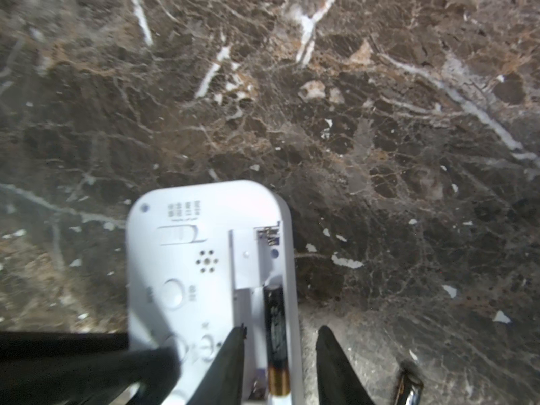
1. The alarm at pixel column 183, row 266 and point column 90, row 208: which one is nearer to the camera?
the alarm at pixel column 183, row 266
